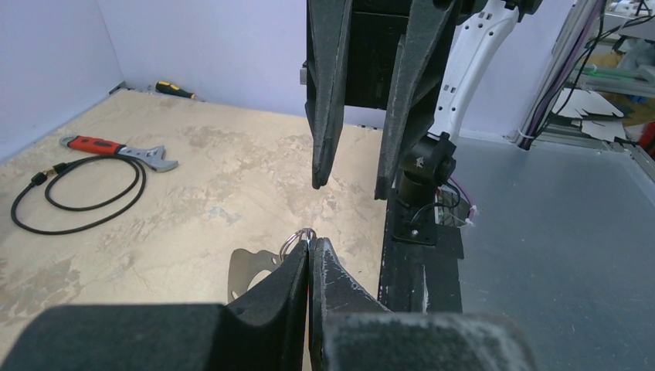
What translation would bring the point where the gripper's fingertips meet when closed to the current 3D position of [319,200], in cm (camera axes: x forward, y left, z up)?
(44.2, 1.6, 0.3)

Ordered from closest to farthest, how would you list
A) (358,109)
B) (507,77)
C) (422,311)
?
(422,311) → (507,77) → (358,109)

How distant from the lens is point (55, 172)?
0.59 metres

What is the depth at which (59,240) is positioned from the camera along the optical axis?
1.592 ft

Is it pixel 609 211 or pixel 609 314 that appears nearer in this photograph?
pixel 609 314

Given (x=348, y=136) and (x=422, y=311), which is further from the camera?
(x=348, y=136)

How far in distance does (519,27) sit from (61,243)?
872mm

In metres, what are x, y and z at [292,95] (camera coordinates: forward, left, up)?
(0.832, 0.101, 0.233)

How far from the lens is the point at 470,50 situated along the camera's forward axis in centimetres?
43.4

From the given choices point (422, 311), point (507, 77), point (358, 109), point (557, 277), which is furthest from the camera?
point (358, 109)

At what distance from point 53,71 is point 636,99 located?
158.0cm

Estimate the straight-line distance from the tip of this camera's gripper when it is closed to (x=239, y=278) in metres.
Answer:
0.35

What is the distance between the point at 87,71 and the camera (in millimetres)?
787

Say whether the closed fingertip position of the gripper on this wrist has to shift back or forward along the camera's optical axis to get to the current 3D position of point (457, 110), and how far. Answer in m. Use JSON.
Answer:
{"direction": "forward", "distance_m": 0.311}

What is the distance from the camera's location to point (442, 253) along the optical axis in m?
0.51

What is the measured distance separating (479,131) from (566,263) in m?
0.37

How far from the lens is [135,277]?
451mm

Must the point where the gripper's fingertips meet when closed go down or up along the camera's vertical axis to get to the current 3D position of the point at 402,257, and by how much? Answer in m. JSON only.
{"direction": "down", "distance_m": 0.081}

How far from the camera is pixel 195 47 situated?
80.2 cm

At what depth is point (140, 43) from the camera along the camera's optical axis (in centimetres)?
82.8

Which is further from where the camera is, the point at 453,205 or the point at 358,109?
the point at 358,109

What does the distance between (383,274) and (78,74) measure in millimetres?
822

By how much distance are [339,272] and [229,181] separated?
0.54m

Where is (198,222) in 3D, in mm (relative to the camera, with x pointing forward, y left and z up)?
(532, 215, -56)

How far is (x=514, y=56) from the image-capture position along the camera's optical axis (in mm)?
672

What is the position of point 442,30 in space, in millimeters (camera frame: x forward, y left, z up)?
(133, -44, 64)

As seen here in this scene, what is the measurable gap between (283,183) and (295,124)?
211 mm
